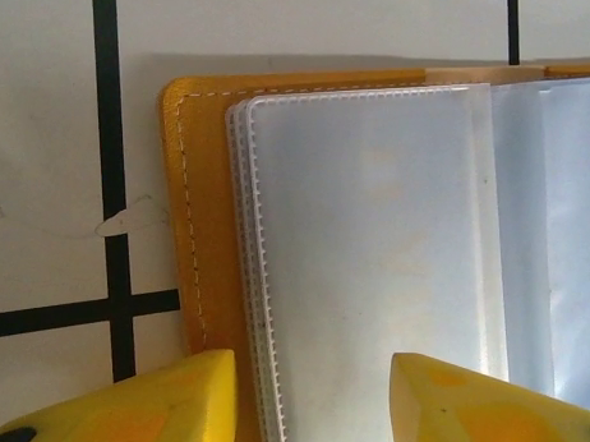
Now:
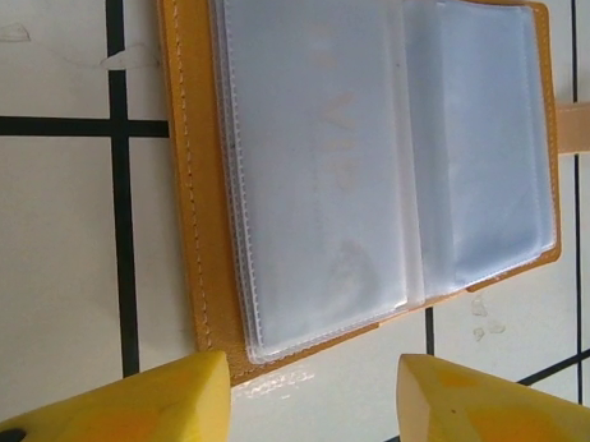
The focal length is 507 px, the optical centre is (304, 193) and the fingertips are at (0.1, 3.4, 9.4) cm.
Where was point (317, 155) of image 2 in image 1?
[376, 318]
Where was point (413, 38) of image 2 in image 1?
[504, 139]
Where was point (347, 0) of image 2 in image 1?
[418, 109]
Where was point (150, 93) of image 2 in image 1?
[159, 257]
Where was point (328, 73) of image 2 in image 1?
[392, 208]
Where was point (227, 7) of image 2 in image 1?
[253, 148]
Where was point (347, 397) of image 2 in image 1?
out of view
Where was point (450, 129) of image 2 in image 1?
[553, 249]
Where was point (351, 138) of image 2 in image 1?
[422, 286]
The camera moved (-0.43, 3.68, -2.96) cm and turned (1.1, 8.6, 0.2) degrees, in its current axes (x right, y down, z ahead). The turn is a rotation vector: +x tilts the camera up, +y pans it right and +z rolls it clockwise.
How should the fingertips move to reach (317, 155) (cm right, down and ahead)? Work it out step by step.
Match in image 1: (376, 318)
Lens distortion: small
Corrected for the turn = (376, 318) rotated by (-1.1, -8.6, -0.2) degrees = (300, 327)
Disparity in y = 327 - 155 = 172 px
Pixels from centre = 327 - 193 = 134 px
Depth = (focal length · move down - pixels from centre · move ahead) / disparity = (507 · 3.68 - 134 · (-2.96)) / 172 = (1865.76 - (-396.64)) / 172 = 2262.4 / 172 = 13.2 cm
Right of the camera = (x - centre x) · depth / focal length = (317 - 304) · 13.2 / 507 = 0.3 cm
Down from the camera = (y - centre y) · depth / focal length = (155 - 193) · 13.2 / 507 = -1.0 cm
Offset = (right, down, depth) - fingertips = (0.3, -1.0, 13.2) - (0.1, 3.4, 9.4) = (0.2, -4.4, 3.8) cm
Is that point where the fingertips would close? no
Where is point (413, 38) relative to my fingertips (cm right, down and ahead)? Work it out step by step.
Match in image 1: (504, 139)
Lens distortion: small
Corrected for the turn = (504, 139) rotated by (-1.1, -8.6, -0.2) degrees = (420, 151)
Disparity in y = 151 - 38 = 113 px
Pixels from centre = 151 - 193 = -42 px
Depth = (focal length · move down - pixels from centre · move ahead) / disparity = (507 · 3.68 - (-42) · (-2.96)) / 113 = (1865.76 - 124.32) / 113 = 1741.44 / 113 = 15.4 cm
Right of the camera = (x - centre x) · depth / focal length = (413 - 304) · 15.4 / 507 = 3.3 cm
Down from the camera = (y - centre y) · depth / focal length = (38 - 193) · 15.4 / 507 = -4.7 cm
Offset = (right, down, depth) - fingertips = (3.3, -4.7, 15.4) - (0.1, 3.4, 9.4) = (3.2, -8.1, 6.0) cm
Is that point where the fingertips would close? no
